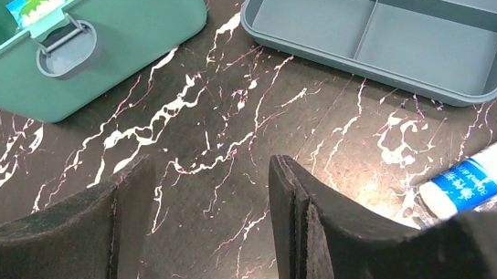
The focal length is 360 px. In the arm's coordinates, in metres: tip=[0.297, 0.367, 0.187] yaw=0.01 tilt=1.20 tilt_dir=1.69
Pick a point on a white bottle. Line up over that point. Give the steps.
White bottle: at (491, 172)
Spot straight below the gripper: (269, 197)
Gap right in the image: about 0.159 m
Gap up in the image: about 0.008 m
Image right, in the arm's axes = (cos(yaw), sin(yaw)) = (cos(0.01), sin(0.01)) = (1.000, 0.010)
Image up, in the arm's axes = (-sin(yaw), cos(yaw)) = (-0.010, 1.000)
Move = gap right * image right + gap up * image up = 0.159 * (1.000, 0.010) + 0.008 * (-0.010, 1.000) = (0.159, 0.010) m
Goal = tip + move = (0.297, 0.367) + (0.159, 0.010) = (0.456, 0.377) m
Distance to move = sqrt(0.159^2 + 0.010^2) = 0.159 m
Lined up to begin with (within 0.02 m)? 0.159 >= 0.02, so no
